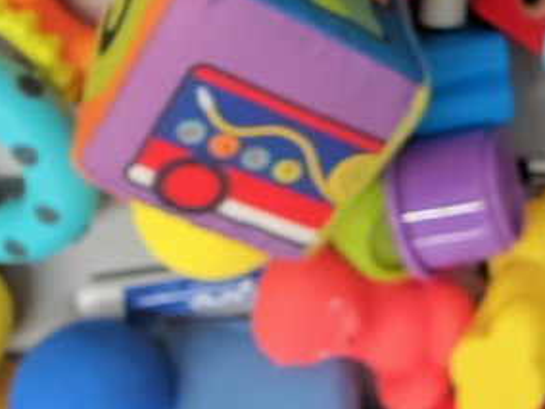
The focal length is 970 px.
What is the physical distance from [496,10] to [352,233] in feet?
0.32

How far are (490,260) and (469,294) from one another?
41 millimetres

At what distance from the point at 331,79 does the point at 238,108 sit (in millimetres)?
27

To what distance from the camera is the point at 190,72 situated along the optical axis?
26.4 centimetres

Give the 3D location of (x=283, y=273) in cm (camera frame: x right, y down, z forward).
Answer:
(0.4, 2.6, 36.8)

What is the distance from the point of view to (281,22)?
0.844 ft

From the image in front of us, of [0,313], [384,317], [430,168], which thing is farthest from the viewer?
[0,313]

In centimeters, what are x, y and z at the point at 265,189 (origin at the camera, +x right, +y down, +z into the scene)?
(-0.2, -0.5, 29.0)

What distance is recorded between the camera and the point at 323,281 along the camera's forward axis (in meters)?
0.37

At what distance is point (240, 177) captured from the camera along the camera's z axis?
287mm

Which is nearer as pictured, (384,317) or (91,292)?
(384,317)

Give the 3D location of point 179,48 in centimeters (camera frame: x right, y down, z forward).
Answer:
(-2.5, -4.2, 26.0)

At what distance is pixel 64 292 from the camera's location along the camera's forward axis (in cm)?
43.3

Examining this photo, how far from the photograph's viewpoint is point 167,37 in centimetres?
25.9

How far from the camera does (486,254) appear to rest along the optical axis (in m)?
0.35

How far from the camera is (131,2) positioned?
292 millimetres

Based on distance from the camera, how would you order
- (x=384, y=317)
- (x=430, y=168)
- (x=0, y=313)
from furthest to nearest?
(x=0, y=313), (x=384, y=317), (x=430, y=168)

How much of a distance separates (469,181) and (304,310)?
79 mm

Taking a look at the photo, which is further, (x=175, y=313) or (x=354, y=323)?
(x=175, y=313)

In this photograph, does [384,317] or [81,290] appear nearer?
[384,317]

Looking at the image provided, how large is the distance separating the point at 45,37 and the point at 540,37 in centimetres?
18.0

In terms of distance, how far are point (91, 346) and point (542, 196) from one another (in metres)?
0.19

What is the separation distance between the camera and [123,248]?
16.62 inches
